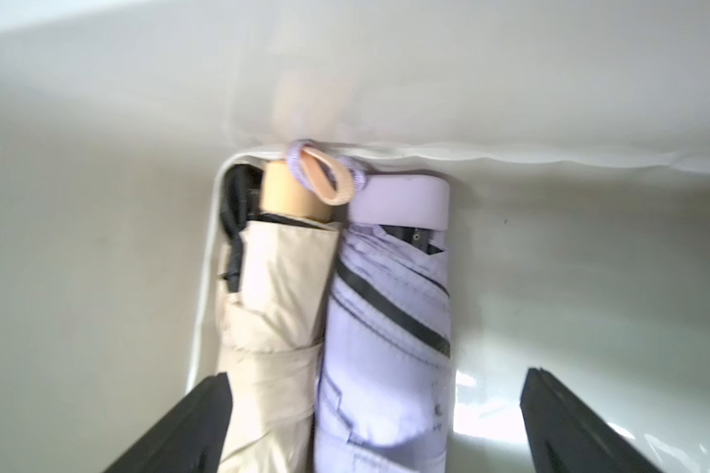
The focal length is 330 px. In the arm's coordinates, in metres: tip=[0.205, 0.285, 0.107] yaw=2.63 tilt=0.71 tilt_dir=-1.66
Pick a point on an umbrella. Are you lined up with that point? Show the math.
Umbrella: pixel (382, 428)
Where the gripper would land if lowered vertically: (415, 349)
Offset right in the picture ~ -0.014 m
Offset up in the picture ~ -0.030 m
Picture right, in the arm's axes = (cos(yaw), sin(yaw)) = (cos(2.63), sin(2.63)) = (-0.872, 0.490)
Picture up, in the arm's axes = (-sin(yaw), cos(yaw)) = (-0.490, -0.872)
Move = offset right * picture right + offset up * picture up = -0.014 * (-0.872, 0.490) + (-0.030) * (-0.490, -0.872) = (0.027, 0.019) m
New position = tip + move = (0.205, 0.285) + (0.027, 0.019) = (0.232, 0.304) m
Distance to move = sqrt(0.027**2 + 0.019**2) = 0.033 m
Lined up (within 0.02 m)? 0.033 >= 0.02, so no
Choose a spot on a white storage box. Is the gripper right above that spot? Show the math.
White storage box: pixel (602, 195)
Where the gripper would land if lowered vertically: (415, 349)
Offset right in the picture ~ 0.086 m
Offset up in the picture ~ 0.067 m
Picture right, in the arm's axes = (cos(yaw), sin(yaw)) = (cos(2.63), sin(2.63)) = (-0.872, 0.490)
Picture up, in the arm's axes = (-sin(yaw), cos(yaw)) = (-0.490, -0.872)
Move = offset right * picture right + offset up * picture up = 0.086 * (-0.872, 0.490) + 0.067 * (-0.490, -0.872) = (-0.108, -0.016) m
New position = tip + move = (0.205, 0.285) + (-0.108, -0.016) = (0.097, 0.269) m
Distance to move = sqrt((-0.108)**2 + (-0.016)**2) = 0.109 m
Lined up (within 0.02 m)? 0.109 >= 0.02, so no
